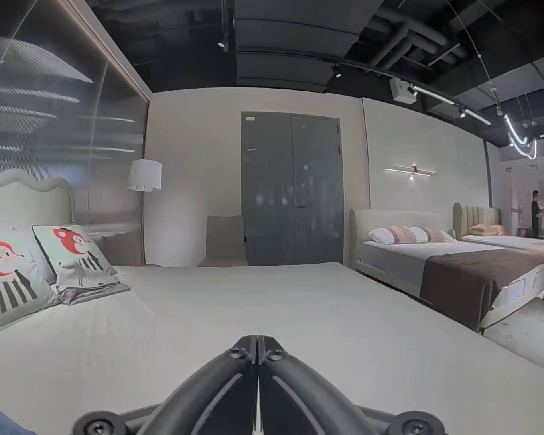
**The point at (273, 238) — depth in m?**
3.04 meters

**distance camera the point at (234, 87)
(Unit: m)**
2.98 meters

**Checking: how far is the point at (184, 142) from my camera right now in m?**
2.89 meters

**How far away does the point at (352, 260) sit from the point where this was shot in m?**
3.06 meters

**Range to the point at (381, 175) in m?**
3.23 meters

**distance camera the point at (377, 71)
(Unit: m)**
2.44 meters

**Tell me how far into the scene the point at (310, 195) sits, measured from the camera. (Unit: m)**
3.11 meters

